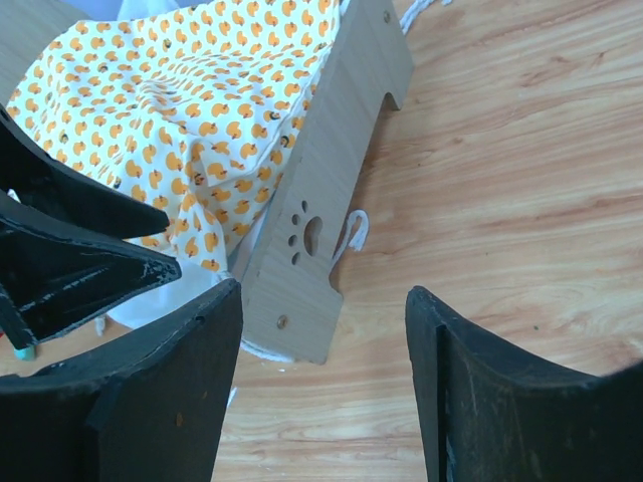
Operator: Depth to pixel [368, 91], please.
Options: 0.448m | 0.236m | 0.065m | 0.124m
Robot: 0.448m
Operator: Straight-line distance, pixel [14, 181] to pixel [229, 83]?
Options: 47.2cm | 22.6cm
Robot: 22.6cm
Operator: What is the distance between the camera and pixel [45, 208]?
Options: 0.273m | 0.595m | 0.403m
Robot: 0.273m
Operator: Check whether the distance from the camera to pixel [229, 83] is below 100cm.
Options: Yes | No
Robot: Yes
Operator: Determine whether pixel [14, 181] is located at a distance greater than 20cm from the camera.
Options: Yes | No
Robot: Yes
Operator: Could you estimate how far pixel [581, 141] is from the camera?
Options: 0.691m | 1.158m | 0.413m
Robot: 0.413m
